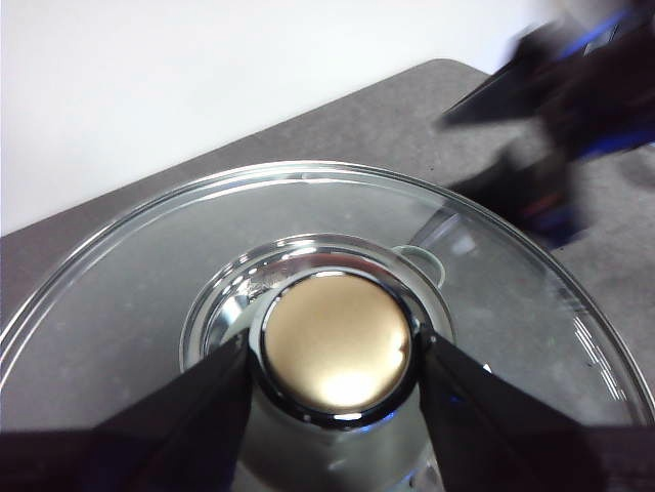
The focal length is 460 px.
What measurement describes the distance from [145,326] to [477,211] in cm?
48.1

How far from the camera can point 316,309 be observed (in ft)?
0.386

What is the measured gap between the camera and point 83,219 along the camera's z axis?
72.2 centimetres

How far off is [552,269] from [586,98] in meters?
0.149

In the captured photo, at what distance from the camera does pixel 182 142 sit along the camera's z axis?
81.4 centimetres

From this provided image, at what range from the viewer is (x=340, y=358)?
0.362 ft

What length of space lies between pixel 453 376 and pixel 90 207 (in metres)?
0.770

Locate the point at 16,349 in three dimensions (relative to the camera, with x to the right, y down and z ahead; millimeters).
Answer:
(-113, 36, 165)

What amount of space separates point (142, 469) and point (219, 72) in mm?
801

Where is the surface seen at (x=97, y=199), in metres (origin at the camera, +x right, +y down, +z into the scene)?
(-0.384, -0.077, 0.757)

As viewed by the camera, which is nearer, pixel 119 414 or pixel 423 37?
pixel 119 414

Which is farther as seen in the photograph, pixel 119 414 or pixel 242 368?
pixel 242 368

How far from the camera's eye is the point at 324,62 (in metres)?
0.918

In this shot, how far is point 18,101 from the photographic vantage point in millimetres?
607

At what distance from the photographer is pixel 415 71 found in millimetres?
1087

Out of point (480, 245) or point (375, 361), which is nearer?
point (375, 361)

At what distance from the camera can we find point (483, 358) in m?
0.548
